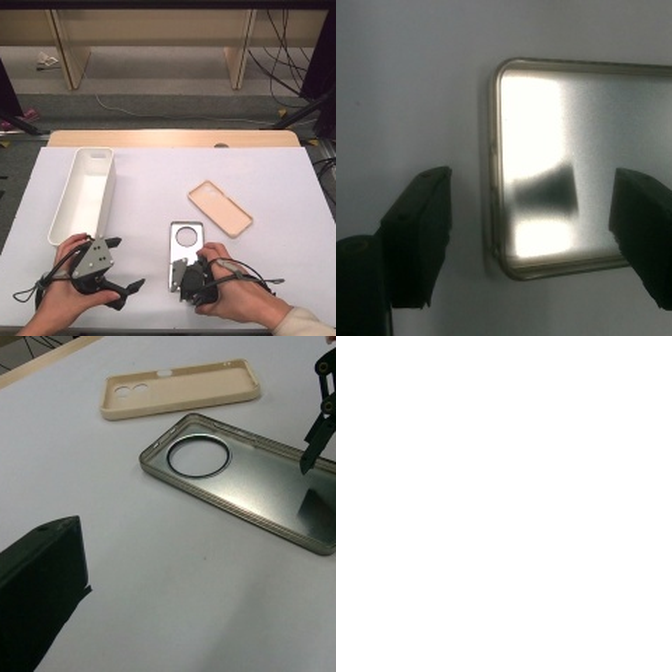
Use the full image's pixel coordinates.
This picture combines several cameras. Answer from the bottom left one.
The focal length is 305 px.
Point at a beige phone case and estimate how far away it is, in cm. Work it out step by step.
Pixel: (182, 389)
Opposite edges: (102, 399), (256, 378)
Apparent size = √((256 - 102)² + (399 - 378)²) = 155 px
True size ≈ 17.1 cm
Depth = focal length · true size / apparent size = 305 · 17.1 / 155 = 33.6 cm
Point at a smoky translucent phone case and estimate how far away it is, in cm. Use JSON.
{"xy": [248, 476], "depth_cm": 24.7}
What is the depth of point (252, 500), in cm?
23.0
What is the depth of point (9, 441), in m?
0.305
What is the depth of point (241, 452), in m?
0.268
